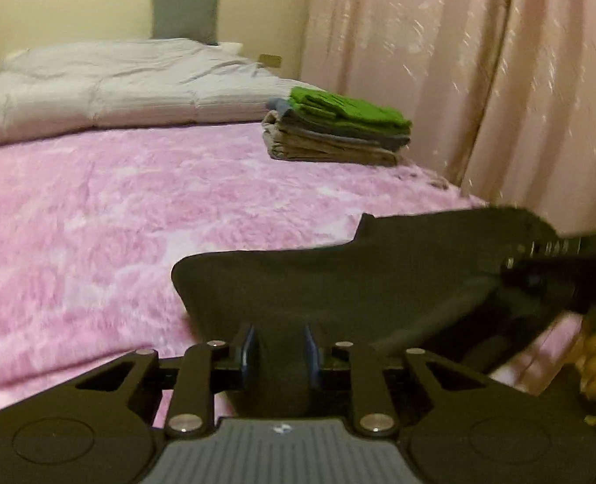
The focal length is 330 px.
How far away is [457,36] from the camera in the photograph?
3.510ft

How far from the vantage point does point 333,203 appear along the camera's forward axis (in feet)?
1.741

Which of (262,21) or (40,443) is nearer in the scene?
(40,443)

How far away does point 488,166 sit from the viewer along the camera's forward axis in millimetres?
1089

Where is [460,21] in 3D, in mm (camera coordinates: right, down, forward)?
(703, -939, 1031)

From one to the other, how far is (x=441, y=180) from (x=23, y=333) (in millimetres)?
806

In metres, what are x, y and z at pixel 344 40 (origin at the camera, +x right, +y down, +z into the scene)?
(0.279, -1.168, 1.625)

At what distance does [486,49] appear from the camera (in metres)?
0.981

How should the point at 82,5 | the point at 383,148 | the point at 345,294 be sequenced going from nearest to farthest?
the point at 345,294
the point at 383,148
the point at 82,5

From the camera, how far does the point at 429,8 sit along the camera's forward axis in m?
1.137

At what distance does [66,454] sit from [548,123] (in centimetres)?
134.1

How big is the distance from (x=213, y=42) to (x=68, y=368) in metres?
2.010

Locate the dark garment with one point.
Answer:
(331, 277)

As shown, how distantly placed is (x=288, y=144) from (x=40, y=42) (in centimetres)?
178.4

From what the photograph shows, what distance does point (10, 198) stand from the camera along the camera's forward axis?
38.8 cm

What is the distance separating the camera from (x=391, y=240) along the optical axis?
1.205 feet

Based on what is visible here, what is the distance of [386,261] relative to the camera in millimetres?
330

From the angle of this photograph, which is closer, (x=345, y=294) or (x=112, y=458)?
(x=112, y=458)
